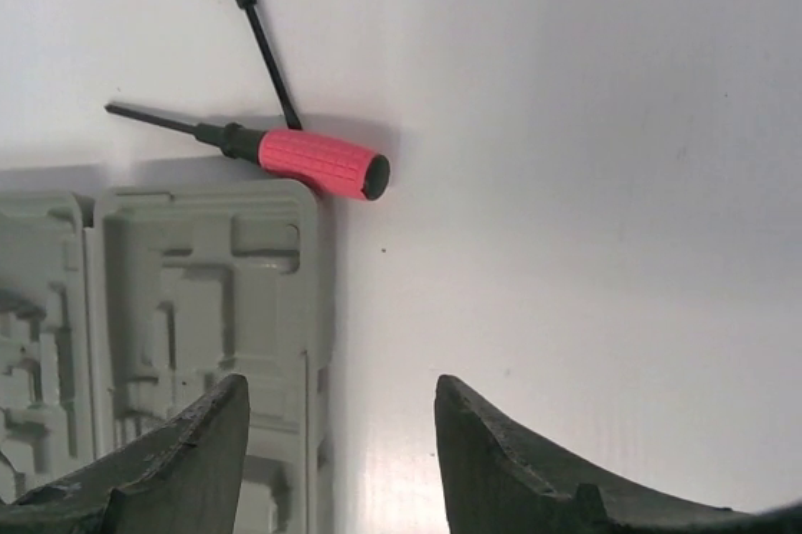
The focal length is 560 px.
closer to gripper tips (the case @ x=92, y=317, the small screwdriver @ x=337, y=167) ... the small screwdriver
